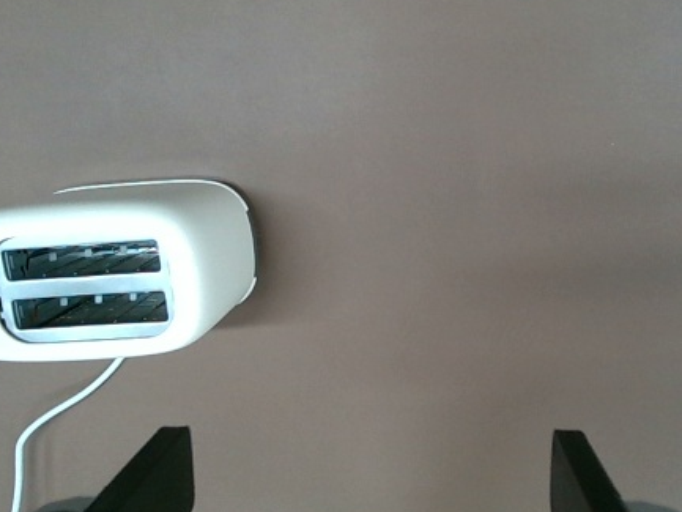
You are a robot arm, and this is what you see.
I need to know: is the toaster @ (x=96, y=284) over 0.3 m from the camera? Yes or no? yes
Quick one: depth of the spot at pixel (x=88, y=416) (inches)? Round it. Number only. 28
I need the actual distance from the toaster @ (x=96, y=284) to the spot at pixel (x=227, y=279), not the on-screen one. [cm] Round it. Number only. 11
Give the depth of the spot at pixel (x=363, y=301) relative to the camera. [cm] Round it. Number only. 65
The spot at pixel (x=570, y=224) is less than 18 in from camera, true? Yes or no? no
